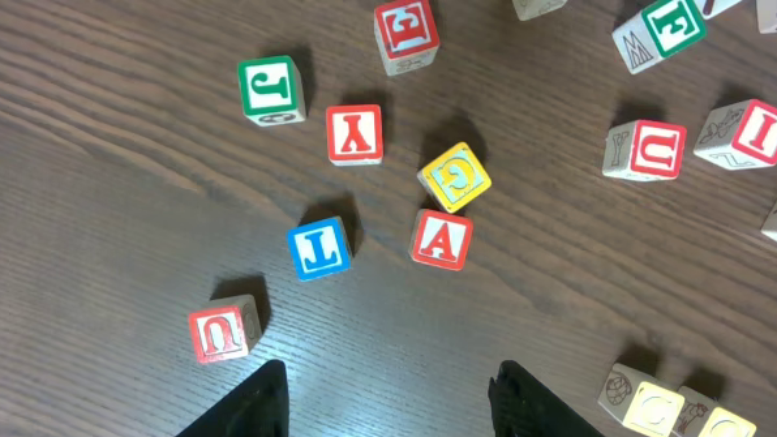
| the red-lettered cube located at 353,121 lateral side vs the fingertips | left |
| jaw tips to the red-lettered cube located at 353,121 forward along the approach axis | 17 cm |
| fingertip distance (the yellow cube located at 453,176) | 16 cm |
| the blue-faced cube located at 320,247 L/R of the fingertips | left |
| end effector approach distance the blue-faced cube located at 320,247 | 14 cm |
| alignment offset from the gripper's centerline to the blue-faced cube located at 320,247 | left: 4 cm and down: 4 cm |
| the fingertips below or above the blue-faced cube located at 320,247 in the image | below |
